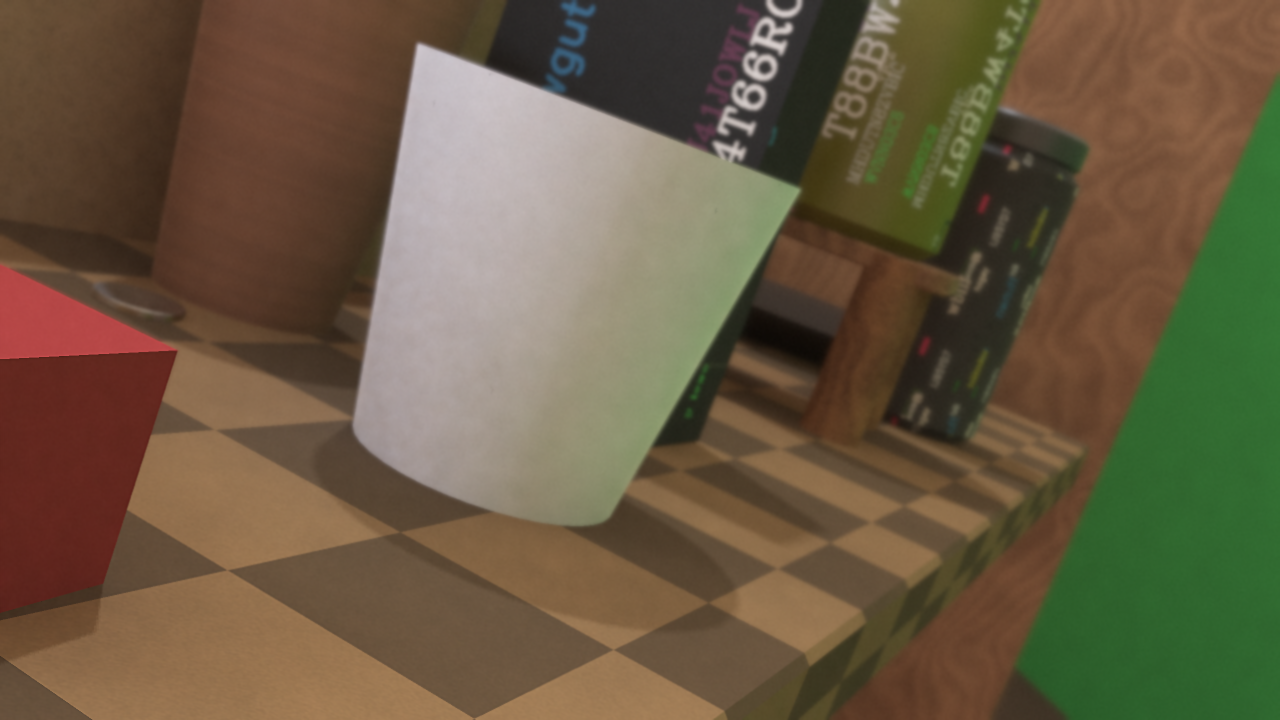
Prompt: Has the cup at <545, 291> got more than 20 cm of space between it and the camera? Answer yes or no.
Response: Yes

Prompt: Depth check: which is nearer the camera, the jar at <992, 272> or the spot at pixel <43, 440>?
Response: The spot at pixel <43, 440>

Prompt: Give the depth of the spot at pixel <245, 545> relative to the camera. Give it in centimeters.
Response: 20.7 cm

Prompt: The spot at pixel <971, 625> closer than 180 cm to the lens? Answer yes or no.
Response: Yes

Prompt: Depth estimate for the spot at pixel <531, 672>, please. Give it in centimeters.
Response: 20.0 cm

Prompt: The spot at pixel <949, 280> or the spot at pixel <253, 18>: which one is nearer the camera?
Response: The spot at pixel <253, 18>

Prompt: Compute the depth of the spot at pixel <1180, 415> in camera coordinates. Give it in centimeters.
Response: 318.5 cm

